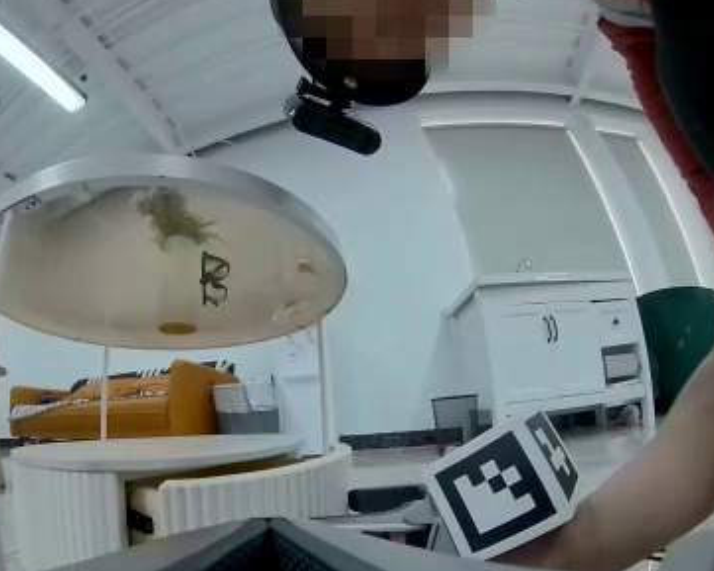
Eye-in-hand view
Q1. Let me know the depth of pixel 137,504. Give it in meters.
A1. Roughly 0.154 meters

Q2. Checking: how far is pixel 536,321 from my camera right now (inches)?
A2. Roughly 58.1 inches

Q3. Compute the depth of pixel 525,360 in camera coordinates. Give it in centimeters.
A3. Roughly 141.0 centimeters

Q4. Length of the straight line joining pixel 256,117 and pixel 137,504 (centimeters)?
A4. Roughly 306.7 centimeters

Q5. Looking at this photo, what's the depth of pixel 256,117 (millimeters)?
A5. Roughly 2597 millimeters

